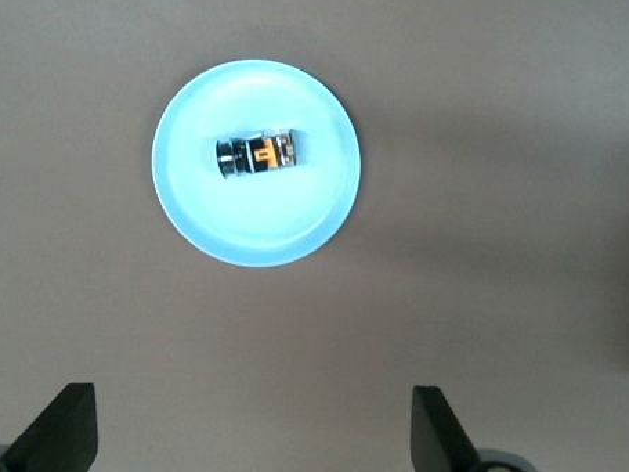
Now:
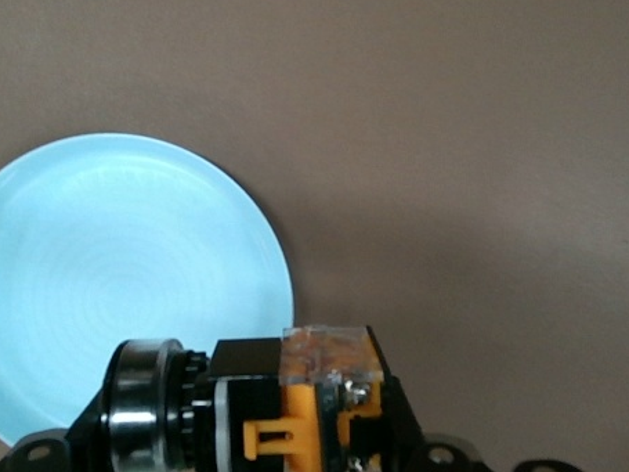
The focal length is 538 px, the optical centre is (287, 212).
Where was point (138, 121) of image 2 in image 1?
[249, 50]
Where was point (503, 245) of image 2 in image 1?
[490, 95]
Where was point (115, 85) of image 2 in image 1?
[232, 30]
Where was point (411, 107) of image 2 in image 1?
[419, 13]
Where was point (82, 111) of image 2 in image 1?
[214, 50]
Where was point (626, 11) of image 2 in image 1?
out of view
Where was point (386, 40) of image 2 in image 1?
out of view
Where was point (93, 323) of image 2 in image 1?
[240, 178]
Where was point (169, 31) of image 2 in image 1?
out of view
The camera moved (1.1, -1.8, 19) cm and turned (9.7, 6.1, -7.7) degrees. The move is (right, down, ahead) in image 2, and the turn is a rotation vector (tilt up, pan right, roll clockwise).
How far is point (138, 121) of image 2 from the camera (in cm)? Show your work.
Match in image 1: (249, 50)
Lens distortion: small
Corrected for the turn = (249, 50) rotated by (-9.7, -6.1, 7.7) degrees = (209, 137)
Shift in x = 209 − 138 = 71 px
Pixels from centre = 209 − 287 = -78 px
Depth = (focal length × move right − pixels from centre × move ahead) ÷ shift = (538 × 1.1 − (-78) × 19) ÷ 71 = (591.8 − (-1482)) ÷ 71 = 2073.8 ÷ 71 = 29.2 cm
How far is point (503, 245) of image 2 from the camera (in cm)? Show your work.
Match in image 1: (490, 95)
Lens distortion: small
Corrected for the turn = (490, 95) rotated by (-9.7, -6.1, 7.7) degrees = (431, 213)
Shift in x = 431 − 503 = -72 px
Pixels from centre = 431 − 287 = 144 px
Depth = (focal length × move right − pixels from centre × move ahead) ÷ shift = (538 × 1.1 − 144 × 19) ÷ (-72) = (591.8 − 2736) ÷ (-72) = -2144.2 ÷ (-72) = 29.8 cm
